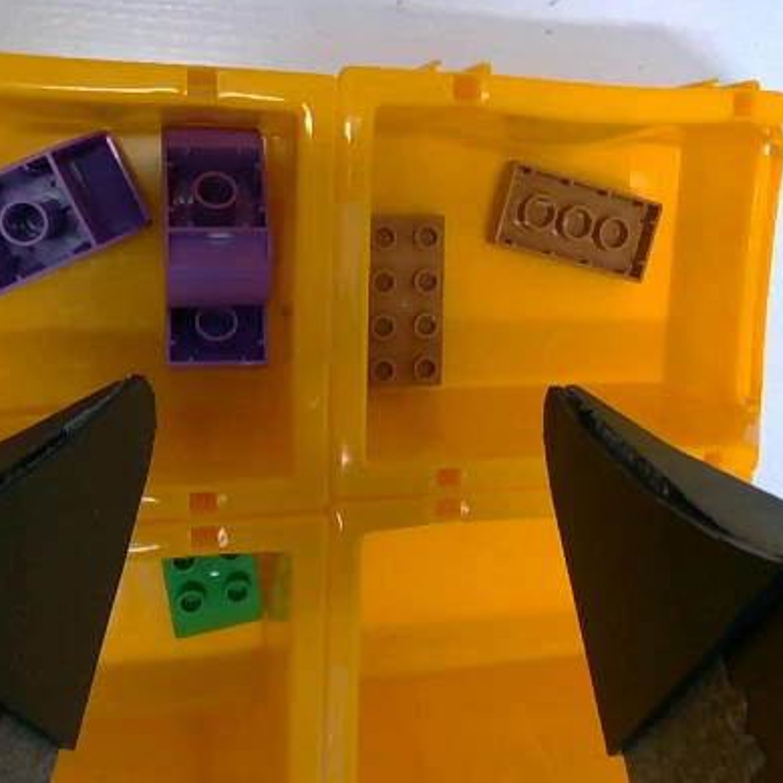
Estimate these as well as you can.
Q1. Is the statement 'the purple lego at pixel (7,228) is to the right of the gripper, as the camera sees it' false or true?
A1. False.

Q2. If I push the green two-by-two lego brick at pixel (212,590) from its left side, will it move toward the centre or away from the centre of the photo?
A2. Toward the centre.

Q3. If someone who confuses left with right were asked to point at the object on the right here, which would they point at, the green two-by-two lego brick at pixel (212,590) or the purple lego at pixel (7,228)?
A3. The purple lego.

